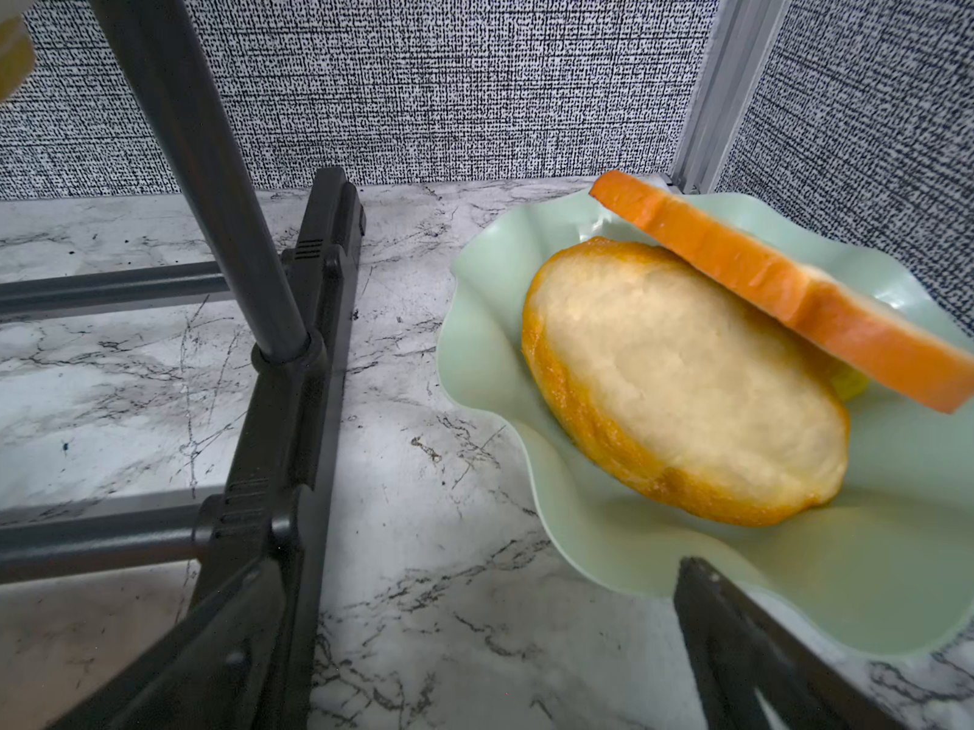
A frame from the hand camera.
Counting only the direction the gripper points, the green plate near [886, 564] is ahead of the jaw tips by 21 mm.
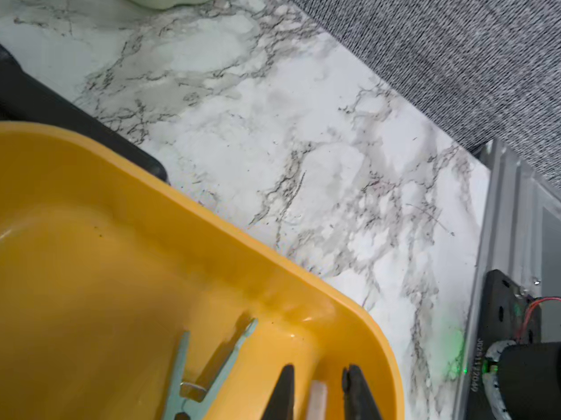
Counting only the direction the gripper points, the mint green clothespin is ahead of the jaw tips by 34 mm.
